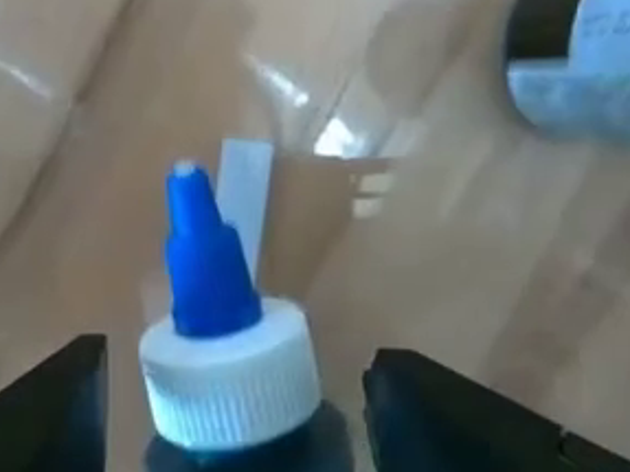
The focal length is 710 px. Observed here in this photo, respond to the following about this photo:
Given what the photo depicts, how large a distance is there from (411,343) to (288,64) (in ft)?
0.16

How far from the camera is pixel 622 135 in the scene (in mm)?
106

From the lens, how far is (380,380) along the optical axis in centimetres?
10.1

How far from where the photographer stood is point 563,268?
122mm

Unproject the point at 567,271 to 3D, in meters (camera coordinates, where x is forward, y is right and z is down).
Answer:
(0.122, 0.039, 0.006)

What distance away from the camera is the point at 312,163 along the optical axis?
110 mm

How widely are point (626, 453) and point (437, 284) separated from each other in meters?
0.05

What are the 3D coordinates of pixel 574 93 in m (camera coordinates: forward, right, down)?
(0.106, 0.035, -0.020)

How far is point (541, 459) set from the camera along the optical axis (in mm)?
74

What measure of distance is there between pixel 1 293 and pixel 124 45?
0.04 m

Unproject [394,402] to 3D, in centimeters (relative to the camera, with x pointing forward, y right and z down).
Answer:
(9.7, 1.0, 2.2)

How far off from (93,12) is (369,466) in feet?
0.28

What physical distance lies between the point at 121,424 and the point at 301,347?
0.04 metres

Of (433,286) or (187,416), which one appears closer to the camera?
(187,416)

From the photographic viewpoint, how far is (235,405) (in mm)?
90

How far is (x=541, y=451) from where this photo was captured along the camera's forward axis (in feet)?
0.25

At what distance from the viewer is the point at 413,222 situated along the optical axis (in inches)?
4.52

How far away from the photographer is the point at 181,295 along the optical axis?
3.70 inches

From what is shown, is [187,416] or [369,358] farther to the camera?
[369,358]

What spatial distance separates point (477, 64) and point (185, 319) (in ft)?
0.19

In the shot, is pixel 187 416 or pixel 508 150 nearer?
pixel 187 416
